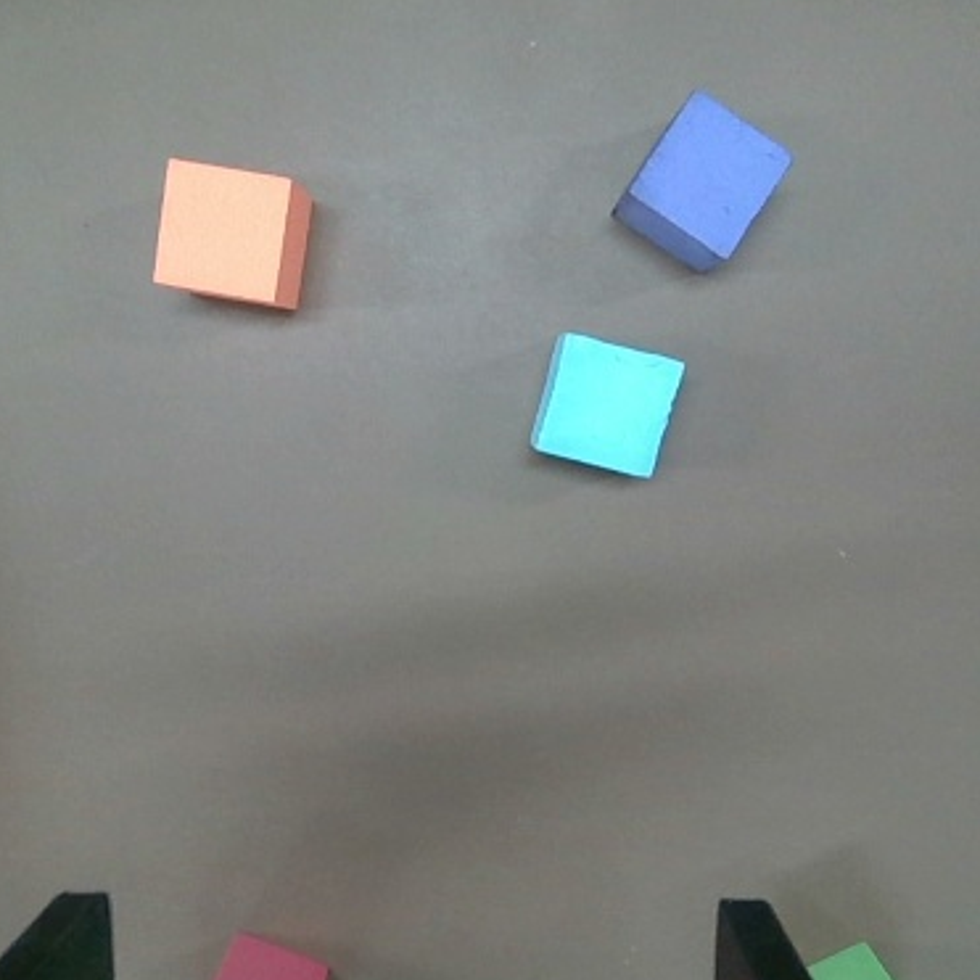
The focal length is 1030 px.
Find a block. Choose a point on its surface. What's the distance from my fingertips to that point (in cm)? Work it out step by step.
Where the fingertips would meet: pixel (419, 921), depth ≈ 16.4 cm
Block: pixel (714, 167), depth ≈ 48.4 cm
Ahead = object depth - fingertip depth = 48.4 - 16.4 = 32.0 cm
Right of the fingertips ≈ 12.0 cm
Down from the fingertips ≈ -23.6 cm
Total distance = sqrt(ahead^2 + right^2 + down^2) = sqrt(32.0^2 + 12.0^2 + (-23.6)^2) = 41.5 cm
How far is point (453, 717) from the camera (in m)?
0.586
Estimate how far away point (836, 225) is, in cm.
55.0
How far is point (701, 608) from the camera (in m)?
0.578
